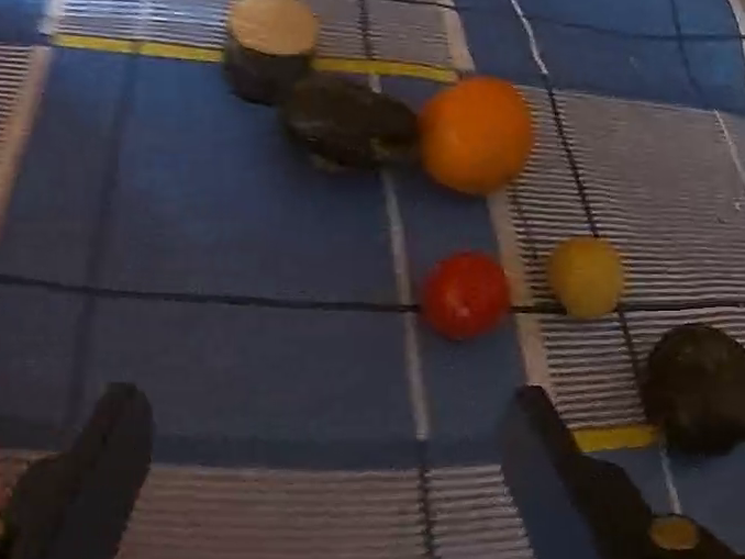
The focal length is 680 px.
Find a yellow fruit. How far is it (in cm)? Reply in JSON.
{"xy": [587, 276], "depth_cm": 19.9}
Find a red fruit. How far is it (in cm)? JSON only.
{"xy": [465, 293], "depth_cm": 18.9}
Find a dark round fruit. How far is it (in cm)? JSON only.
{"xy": [703, 386], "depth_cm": 17.5}
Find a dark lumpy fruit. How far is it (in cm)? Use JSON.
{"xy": [352, 127], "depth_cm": 20.7}
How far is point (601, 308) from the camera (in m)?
0.202
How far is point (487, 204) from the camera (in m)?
0.235
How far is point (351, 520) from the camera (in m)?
0.162
